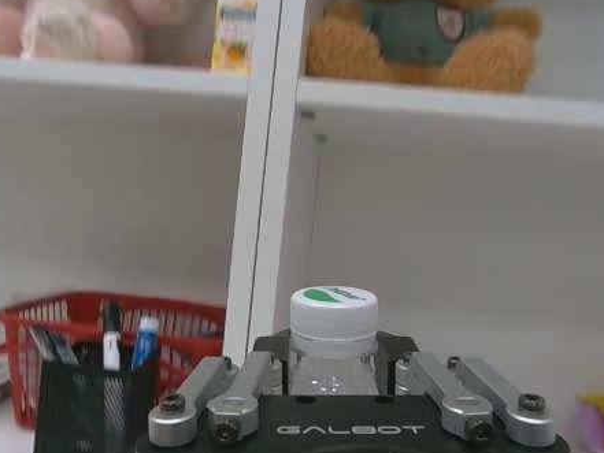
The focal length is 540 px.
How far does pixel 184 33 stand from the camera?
0.652 meters

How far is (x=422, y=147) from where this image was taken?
584 millimetres

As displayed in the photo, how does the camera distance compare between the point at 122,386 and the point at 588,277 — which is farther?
the point at 588,277

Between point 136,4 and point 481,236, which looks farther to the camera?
point 481,236

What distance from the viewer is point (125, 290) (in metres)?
0.683

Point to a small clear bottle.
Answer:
(334, 318)

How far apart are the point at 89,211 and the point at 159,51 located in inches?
8.68

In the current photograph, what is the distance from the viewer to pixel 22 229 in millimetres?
697

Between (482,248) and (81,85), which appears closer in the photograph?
(81,85)

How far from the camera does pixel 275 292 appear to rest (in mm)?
423

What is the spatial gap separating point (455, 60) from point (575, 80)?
25.6 centimetres

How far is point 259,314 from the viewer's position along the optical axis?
422 mm

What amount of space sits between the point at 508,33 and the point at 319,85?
0.165 metres

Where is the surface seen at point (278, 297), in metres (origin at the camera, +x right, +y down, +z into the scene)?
(-0.019, 0.057, 0.433)

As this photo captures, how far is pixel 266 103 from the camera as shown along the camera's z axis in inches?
16.50

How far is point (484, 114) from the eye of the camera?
397mm

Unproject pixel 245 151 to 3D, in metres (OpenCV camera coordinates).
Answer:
(-0.044, -0.059, 0.422)

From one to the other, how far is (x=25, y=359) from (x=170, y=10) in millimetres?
374
